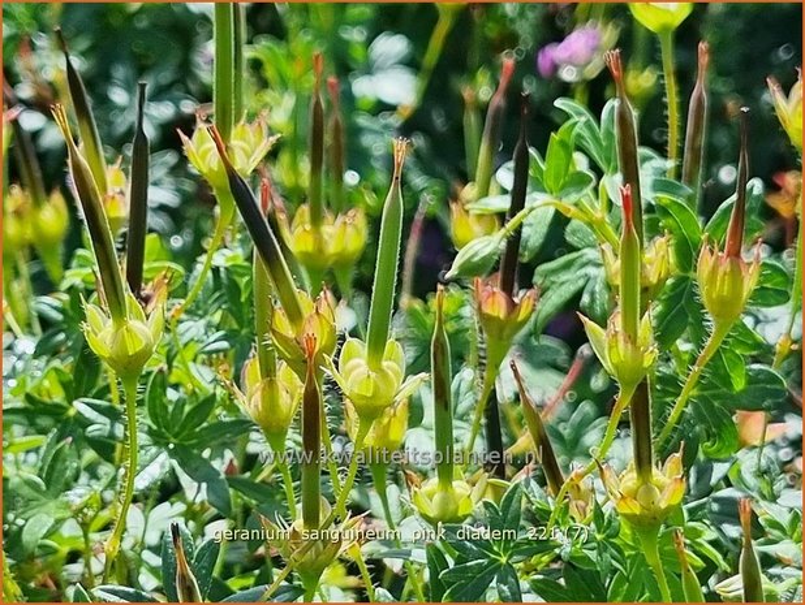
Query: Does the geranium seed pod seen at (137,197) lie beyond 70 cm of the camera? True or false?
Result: false
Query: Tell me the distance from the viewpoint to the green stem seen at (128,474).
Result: 28.1 cm
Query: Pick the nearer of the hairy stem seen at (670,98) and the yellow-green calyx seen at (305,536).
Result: the yellow-green calyx
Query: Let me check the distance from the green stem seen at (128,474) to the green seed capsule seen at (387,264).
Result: 5.7 cm
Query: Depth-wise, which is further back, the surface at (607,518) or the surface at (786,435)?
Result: the surface at (786,435)
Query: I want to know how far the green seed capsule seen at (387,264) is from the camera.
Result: 25.7 cm
